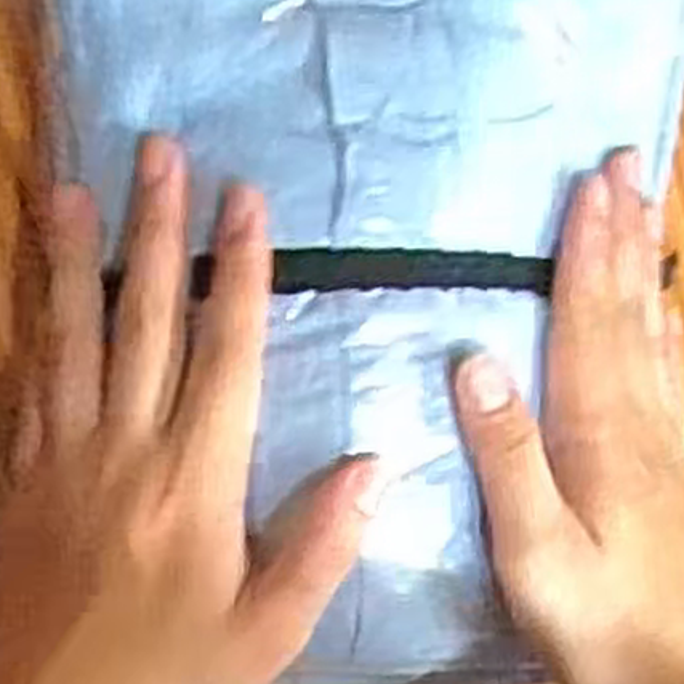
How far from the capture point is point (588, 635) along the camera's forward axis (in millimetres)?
375

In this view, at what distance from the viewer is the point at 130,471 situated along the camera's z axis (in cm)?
38.8

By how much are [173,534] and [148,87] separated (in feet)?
0.447

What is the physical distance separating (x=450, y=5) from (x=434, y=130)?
3.7 cm

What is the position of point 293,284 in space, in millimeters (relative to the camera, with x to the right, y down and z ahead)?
(-15, -18, 407)

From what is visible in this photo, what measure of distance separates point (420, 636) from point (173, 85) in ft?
0.627

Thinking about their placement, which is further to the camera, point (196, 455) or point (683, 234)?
point (683, 234)

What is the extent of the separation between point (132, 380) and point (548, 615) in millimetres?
148

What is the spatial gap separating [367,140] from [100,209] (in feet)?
0.293

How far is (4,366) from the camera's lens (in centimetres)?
46.9

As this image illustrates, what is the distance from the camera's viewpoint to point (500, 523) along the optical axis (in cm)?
38.9

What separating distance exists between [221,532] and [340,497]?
38 mm

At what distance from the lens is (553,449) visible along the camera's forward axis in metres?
0.402

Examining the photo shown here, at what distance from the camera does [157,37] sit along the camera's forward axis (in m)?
0.393

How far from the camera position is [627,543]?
0.384m

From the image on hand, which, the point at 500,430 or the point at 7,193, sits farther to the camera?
the point at 7,193

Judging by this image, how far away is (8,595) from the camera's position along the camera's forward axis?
0.399m

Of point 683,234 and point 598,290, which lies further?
point 683,234

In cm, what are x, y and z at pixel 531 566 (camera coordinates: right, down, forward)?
(5.8, 6.8, 38.1)

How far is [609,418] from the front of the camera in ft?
1.327

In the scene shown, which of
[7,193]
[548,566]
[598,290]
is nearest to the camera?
[548,566]

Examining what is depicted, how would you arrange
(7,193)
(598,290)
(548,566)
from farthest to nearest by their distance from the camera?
(7,193), (598,290), (548,566)

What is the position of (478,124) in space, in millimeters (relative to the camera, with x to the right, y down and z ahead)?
(42, -67, 407)
